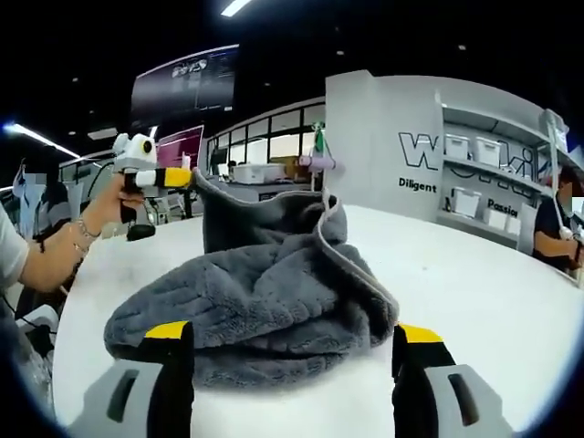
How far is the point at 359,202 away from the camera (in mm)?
2571

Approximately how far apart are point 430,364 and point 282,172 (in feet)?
9.18

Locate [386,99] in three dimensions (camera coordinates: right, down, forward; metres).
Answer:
(1.287, -1.866, 1.967)

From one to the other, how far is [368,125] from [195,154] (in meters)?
2.42

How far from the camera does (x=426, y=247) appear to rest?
1.492 ft

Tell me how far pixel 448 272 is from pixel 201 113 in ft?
3.23

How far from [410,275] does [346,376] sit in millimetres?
256

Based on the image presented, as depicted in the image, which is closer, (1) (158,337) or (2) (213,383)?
(1) (158,337)

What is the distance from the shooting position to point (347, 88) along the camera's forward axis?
85.92 inches

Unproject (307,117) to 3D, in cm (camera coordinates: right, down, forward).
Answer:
(27.1, -239.4, 342.5)

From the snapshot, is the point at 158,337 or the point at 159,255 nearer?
the point at 158,337

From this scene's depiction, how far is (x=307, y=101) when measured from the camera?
332.4 cm

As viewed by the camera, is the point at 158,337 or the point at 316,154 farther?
the point at 316,154

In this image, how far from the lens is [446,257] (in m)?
0.39

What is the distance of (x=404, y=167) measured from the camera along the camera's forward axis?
213.2 cm

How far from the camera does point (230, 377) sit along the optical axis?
0.392 ft

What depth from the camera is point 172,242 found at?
0.43 m
